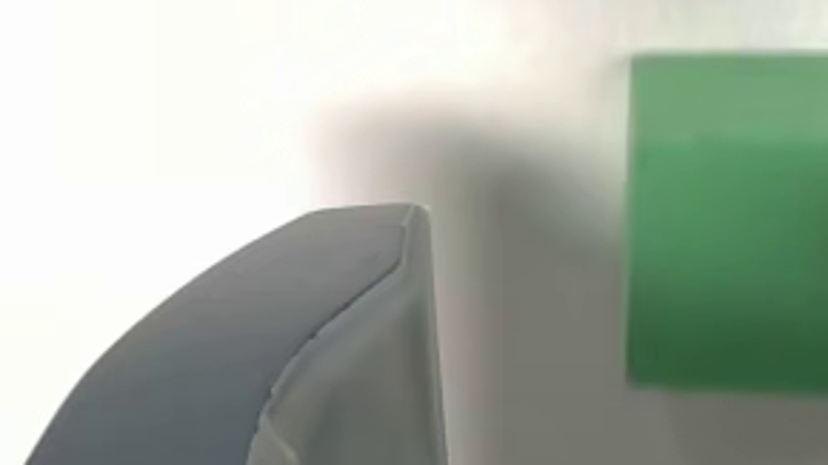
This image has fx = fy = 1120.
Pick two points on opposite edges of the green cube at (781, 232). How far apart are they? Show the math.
Real size ≈ 5.4 cm
Opposite edges: (778, 395), (786, 53)
Size in the image = √((786 - 778)² + (395 - 53)²) = 342 px
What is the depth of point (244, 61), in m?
0.196
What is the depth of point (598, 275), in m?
0.204
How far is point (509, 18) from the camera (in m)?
0.185
